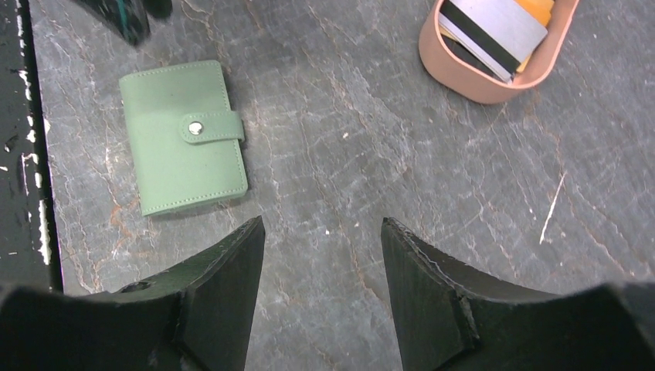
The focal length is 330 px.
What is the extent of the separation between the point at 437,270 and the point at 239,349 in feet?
0.223

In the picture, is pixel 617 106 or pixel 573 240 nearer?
pixel 573 240

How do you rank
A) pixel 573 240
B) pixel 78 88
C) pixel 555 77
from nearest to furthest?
1. pixel 78 88
2. pixel 573 240
3. pixel 555 77

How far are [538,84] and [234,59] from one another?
0.270 m

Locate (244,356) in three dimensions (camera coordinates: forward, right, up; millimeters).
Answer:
(115, -28, -59)

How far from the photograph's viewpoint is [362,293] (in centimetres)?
25.7

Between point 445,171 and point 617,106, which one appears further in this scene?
point 617,106

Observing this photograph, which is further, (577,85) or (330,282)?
(577,85)

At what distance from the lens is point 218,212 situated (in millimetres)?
254

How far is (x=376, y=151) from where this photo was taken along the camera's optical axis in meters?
0.275

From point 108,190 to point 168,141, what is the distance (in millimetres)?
62

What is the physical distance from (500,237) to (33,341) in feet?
0.980

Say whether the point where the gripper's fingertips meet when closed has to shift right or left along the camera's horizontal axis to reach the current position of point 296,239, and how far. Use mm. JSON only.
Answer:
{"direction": "left", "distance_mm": 21}

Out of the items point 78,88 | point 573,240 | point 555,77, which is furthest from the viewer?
point 555,77

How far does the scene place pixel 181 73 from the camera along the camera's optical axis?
0.806 feet

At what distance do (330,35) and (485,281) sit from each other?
0.258 m

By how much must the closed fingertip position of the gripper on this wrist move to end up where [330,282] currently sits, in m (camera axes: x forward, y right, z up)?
(0.106, 0.005, -0.057)

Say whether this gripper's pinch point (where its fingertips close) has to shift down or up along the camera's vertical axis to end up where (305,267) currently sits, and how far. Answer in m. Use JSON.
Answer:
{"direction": "down", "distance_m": 0.045}

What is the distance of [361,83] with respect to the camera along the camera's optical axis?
0.923 feet

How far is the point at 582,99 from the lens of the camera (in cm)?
30.3

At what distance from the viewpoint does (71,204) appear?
9.58 inches

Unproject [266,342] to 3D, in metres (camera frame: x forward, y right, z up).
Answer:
(0.245, -0.044, -0.115)

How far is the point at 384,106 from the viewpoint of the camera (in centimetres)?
28.1

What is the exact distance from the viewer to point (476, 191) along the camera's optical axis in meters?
0.279

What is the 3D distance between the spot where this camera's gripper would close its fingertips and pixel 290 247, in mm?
114

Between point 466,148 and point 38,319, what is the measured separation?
0.294 m

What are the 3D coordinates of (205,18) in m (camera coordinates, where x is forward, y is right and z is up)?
(0.275, -0.099, 0.139)
